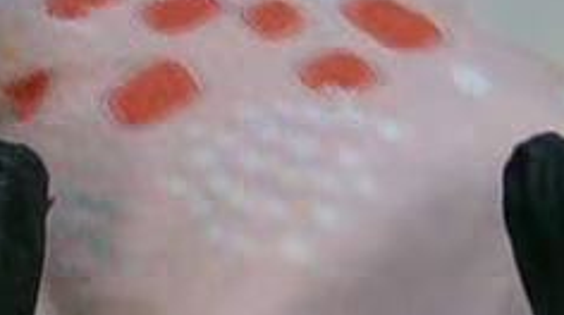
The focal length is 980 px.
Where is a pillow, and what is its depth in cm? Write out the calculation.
Pixel: (276, 134)
Edge pixels: (69, 311), (524, 53)
Size in the image = √((524 − 69)² + (311 − 53)²) = 523 px
True size ≈ 32.0 cm
Depth = focal length × true size ÷ size in the image = 980 × 32.0 ÷ 523 = 60.0 cm
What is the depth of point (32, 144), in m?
0.674
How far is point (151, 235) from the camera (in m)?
0.553
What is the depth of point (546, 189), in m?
0.100
